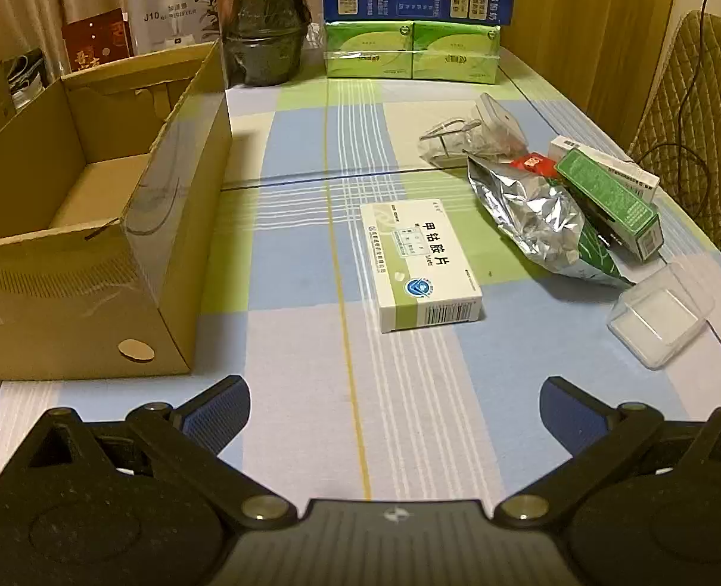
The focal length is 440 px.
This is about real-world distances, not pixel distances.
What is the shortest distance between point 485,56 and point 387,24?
15.5 centimetres

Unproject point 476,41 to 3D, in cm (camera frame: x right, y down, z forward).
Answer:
(16.7, -37.1, 56.4)

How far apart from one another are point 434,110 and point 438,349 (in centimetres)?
38.3

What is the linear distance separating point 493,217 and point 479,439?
0.202m

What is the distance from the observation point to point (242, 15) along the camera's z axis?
53.5cm

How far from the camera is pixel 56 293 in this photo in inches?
8.42

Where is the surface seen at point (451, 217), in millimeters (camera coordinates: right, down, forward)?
(83, -69, 396)

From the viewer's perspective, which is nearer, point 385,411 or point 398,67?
point 385,411

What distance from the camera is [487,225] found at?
38.7cm

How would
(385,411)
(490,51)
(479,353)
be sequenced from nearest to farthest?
(385,411), (479,353), (490,51)

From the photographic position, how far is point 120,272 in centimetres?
21.1

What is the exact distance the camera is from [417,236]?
33.9 cm

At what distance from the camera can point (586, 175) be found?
354 millimetres

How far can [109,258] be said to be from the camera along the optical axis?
20.4 cm

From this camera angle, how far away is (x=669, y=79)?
730 millimetres

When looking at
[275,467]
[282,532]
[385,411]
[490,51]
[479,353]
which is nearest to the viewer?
[282,532]

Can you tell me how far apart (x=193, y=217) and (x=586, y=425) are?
0.304 metres

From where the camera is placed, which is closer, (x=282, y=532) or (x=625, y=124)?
(x=282, y=532)

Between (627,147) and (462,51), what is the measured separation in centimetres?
69.9

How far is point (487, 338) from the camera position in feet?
0.979

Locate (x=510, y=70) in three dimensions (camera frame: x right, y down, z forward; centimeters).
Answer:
(25.5, -38.4, 66.8)

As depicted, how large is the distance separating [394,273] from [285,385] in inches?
4.22

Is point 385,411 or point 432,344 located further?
point 432,344
